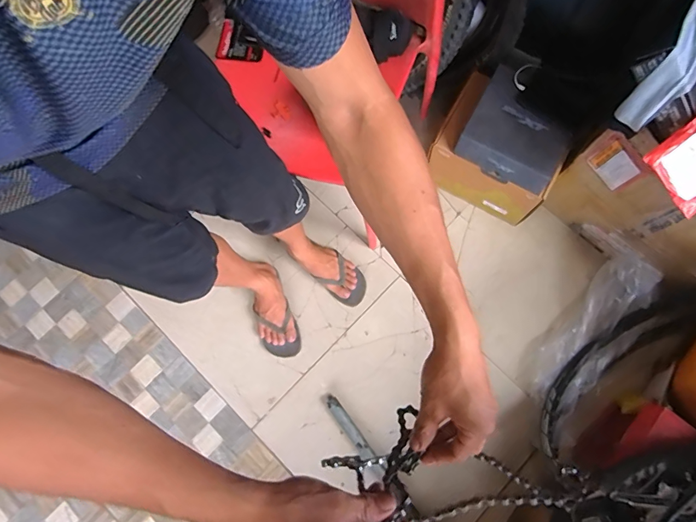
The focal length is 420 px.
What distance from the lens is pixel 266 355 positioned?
1.239 m

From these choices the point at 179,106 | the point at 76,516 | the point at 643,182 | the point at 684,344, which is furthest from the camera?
the point at 76,516

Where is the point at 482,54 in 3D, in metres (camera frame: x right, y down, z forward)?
(0.359, -0.546, 1.096)

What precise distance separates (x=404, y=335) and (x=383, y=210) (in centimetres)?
86.3

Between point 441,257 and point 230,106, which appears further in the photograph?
point 230,106

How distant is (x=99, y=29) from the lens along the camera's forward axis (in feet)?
0.839

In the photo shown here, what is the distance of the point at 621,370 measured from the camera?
113.9 centimetres

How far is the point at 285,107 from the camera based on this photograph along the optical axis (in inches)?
35.81

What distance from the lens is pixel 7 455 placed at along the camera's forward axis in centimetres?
31.2

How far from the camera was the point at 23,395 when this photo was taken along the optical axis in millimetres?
336

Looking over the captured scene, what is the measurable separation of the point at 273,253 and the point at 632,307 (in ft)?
3.366

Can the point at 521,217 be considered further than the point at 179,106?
Yes

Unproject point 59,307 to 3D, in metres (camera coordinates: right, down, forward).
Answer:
(-0.832, 0.136, 1.309)

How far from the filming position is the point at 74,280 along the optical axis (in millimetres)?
1327

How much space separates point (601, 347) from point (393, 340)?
1.888 feet

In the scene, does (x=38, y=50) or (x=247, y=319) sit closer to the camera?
(x=38, y=50)

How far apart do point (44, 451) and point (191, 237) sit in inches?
20.13

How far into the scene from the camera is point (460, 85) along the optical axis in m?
1.153

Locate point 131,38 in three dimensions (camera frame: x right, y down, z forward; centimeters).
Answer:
(-13.2, -13.7, 27.4)

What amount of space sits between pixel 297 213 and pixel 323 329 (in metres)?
0.480

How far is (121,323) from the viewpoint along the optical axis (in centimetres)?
129.3

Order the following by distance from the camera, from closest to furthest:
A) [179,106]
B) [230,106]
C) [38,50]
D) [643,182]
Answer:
1. [38,50]
2. [179,106]
3. [230,106]
4. [643,182]

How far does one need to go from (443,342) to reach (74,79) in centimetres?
33.8
